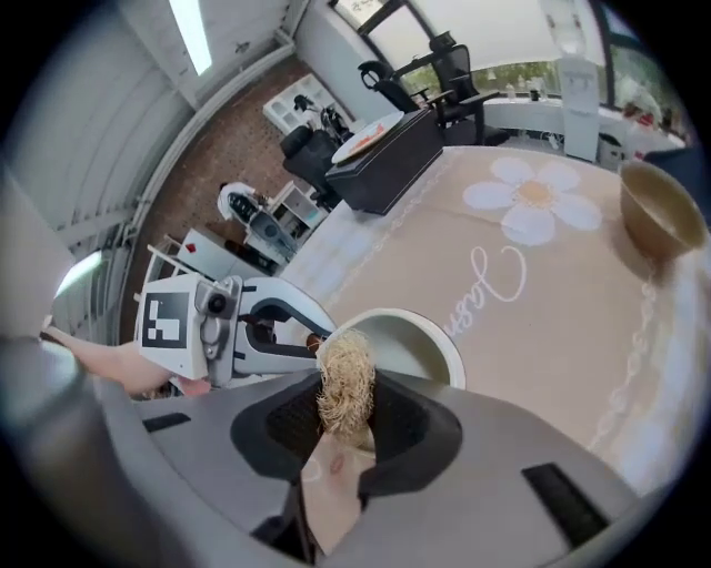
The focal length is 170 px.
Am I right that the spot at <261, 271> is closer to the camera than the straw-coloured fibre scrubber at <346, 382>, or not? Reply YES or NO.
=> NO
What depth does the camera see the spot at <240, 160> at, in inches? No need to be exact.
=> Roughly 79 in
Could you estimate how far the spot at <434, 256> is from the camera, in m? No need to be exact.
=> Roughly 0.18 m
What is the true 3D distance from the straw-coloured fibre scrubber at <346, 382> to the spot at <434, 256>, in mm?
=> Roughly 165 mm
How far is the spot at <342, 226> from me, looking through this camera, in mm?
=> Roughly 347 mm
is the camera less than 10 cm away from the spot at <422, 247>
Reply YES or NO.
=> NO
